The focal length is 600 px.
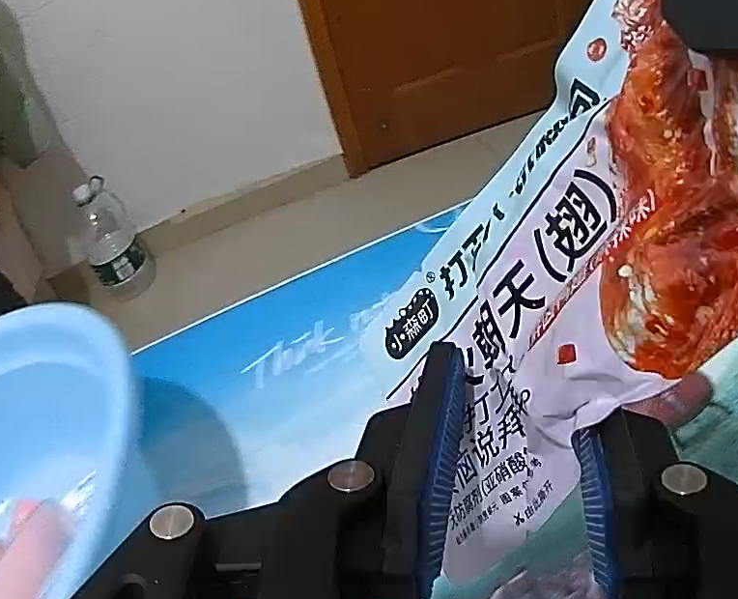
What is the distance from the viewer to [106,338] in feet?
0.88

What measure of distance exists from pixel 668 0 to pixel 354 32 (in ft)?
5.09

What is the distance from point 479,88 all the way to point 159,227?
3.357 ft

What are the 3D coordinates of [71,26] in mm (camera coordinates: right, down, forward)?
(-815, -645, 1291)

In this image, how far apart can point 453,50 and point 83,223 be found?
1.15 meters

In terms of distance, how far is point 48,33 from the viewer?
1.28m

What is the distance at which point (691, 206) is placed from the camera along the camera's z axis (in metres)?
0.07

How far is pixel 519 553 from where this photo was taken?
0.23m

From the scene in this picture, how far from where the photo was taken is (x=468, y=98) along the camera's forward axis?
1641mm

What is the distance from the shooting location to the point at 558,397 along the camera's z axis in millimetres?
101

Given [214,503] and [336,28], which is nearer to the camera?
[214,503]

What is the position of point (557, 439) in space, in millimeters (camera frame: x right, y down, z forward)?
(33, 26, 103)

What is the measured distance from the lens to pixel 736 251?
0.229 ft

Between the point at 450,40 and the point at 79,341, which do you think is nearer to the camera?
the point at 79,341

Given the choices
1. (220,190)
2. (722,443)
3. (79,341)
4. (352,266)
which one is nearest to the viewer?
(722,443)

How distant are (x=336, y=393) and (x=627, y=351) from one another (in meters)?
0.26

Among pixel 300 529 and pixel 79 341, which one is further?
pixel 79 341

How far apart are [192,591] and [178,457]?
28.7 cm

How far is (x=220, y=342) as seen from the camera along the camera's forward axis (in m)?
0.41

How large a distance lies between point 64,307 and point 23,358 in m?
0.05

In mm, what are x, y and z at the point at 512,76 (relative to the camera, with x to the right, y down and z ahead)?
(410, -656, 1628)

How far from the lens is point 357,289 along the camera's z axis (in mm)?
405

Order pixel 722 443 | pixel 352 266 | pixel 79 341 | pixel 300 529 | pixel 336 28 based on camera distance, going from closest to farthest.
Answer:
pixel 300 529
pixel 722 443
pixel 79 341
pixel 352 266
pixel 336 28
